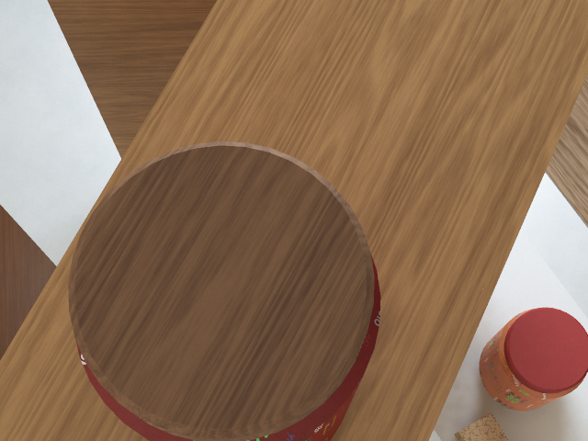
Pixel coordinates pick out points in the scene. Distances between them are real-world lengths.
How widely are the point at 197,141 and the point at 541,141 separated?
14.3 centimetres

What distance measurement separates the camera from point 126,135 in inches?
35.79

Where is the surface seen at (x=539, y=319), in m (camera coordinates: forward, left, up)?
(0.843, -0.231, -0.093)

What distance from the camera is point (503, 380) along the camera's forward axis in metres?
0.865

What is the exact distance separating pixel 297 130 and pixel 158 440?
185mm

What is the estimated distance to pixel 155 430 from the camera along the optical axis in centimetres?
21.3

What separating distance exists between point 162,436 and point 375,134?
192mm

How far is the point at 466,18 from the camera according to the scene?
390mm

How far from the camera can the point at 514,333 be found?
0.838 m

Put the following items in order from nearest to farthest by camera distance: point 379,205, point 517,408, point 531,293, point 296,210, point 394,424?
1. point 296,210
2. point 394,424
3. point 379,205
4. point 517,408
5. point 531,293

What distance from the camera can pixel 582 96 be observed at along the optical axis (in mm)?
2058

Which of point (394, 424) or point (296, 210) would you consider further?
point (394, 424)

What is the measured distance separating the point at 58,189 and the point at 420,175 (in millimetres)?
724

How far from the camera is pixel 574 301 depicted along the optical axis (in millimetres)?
973

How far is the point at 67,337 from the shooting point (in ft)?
1.130

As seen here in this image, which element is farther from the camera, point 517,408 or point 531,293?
point 531,293

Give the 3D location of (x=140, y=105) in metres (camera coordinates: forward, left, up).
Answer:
(0.845, 0.145, 0.109)
